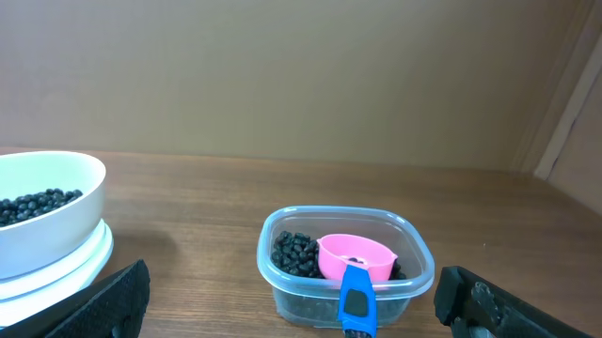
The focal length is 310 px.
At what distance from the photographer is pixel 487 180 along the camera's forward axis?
609 millimetres

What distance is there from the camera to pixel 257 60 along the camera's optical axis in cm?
55.3

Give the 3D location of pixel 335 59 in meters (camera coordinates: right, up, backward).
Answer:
(0.068, 0.199, -0.555)

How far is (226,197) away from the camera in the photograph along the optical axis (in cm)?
48.8

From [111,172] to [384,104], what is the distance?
0.518m

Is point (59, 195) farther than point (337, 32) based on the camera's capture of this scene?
No

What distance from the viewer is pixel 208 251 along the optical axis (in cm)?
37.2

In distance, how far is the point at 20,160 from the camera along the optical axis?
13.70 inches

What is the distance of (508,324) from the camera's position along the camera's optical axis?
67 millimetres

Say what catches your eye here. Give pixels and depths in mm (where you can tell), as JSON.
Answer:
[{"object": "wall", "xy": [301, 76], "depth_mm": 567}, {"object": "blue handle", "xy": [357, 302], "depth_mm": 204}, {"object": "pink scoop", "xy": [356, 255]}]

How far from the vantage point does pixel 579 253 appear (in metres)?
0.418

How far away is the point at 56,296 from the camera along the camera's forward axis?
275mm

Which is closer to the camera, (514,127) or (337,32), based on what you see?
(337,32)

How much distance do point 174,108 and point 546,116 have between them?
2.418ft

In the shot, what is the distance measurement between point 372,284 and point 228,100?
1.477 ft

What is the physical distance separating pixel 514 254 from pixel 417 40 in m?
0.380

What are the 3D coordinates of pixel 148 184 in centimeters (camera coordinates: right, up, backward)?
(-25.0, -2.7, -50.8)

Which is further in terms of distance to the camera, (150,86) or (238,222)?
(150,86)
